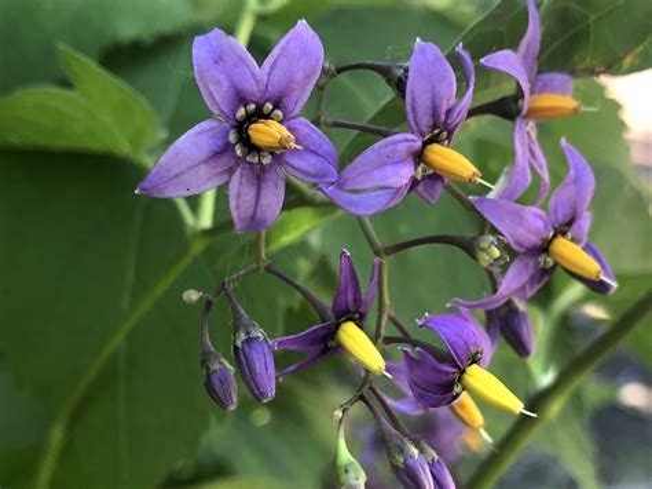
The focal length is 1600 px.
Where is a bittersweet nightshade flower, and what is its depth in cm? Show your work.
Pixel: (249, 128)
Opposite edges: (235, 227), (301, 21)
Span in pixels = sqrt((301 - 235)^2 + (227 - 21)^2) = 216 px
Real span: about 1.6 cm
Distance = focal length * real span / span in pixels = 1600 * 1.6 / 216 = 11.9 cm
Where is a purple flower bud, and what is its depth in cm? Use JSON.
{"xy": [252, 353], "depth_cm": 12.4}
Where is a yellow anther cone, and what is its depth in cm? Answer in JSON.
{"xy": [490, 390], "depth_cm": 12.6}
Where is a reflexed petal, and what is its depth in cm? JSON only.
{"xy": [193, 163], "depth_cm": 11.9}
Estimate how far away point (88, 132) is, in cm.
16.0
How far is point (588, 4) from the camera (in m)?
0.142
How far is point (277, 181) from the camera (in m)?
0.123
